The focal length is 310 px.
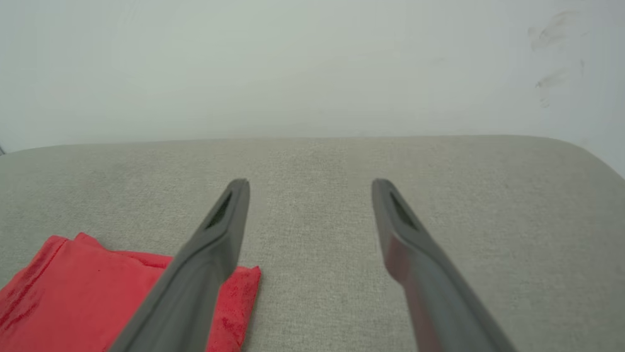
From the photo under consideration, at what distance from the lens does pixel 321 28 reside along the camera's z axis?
22.39 inches

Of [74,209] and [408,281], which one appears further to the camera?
[74,209]

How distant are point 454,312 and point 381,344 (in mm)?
198

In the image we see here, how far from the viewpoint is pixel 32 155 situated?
565 mm

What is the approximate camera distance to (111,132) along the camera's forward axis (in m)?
0.776

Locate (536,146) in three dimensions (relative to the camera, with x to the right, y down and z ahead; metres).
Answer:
(0.332, -0.045, 0.456)

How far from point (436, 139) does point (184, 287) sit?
48.3 centimetres

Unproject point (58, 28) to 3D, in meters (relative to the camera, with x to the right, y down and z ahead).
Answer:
(-0.545, -0.318, 0.625)

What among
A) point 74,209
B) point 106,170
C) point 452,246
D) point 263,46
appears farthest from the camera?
point 263,46

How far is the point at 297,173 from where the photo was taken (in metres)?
0.415

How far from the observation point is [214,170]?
1.452 feet

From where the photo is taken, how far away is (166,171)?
1.480 feet

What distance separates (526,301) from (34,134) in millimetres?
1130

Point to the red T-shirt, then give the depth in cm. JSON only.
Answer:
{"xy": [62, 318], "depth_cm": 23.9}

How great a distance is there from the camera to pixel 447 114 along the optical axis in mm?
641

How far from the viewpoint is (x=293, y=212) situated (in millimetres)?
350

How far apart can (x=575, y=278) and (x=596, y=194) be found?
0.149 m

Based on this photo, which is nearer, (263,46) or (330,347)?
(330,347)
